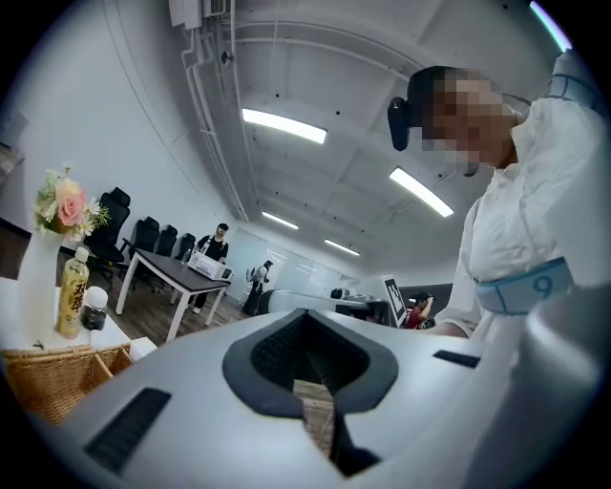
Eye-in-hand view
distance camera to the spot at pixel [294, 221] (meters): 5.6
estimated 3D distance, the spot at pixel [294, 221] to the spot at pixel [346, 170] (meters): 3.1
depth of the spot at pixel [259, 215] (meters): 5.4
